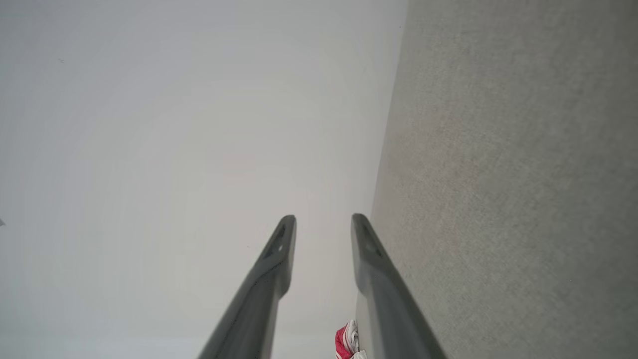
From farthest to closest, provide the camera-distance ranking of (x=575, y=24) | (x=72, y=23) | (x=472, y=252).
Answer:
(x=72, y=23), (x=472, y=252), (x=575, y=24)

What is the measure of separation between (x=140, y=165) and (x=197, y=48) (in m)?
0.308

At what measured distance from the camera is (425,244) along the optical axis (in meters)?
0.240

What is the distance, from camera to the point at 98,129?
1.765 ft

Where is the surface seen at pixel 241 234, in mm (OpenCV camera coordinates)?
(-221, 100, 692)

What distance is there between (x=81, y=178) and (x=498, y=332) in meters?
0.851

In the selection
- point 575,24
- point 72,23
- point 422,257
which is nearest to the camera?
point 575,24

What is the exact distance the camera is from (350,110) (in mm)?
577

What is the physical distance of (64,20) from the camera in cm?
43.4

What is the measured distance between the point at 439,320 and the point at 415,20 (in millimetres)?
312

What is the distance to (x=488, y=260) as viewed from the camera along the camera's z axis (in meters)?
0.165

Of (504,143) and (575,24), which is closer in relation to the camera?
(575,24)

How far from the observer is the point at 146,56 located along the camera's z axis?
1.609 ft

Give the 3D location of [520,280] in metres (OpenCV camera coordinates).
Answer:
(0.120, 0.049, 0.143)

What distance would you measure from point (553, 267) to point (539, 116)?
0.080 m

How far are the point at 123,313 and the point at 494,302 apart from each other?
106.3 cm

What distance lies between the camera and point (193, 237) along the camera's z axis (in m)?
0.674

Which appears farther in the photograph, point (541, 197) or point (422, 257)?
point (422, 257)

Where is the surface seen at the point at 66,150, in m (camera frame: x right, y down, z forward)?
(-0.599, -0.113, 0.554)

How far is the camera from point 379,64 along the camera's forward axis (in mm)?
531

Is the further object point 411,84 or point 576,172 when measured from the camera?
point 411,84

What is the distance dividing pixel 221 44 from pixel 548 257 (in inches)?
23.65

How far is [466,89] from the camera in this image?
18.0 cm
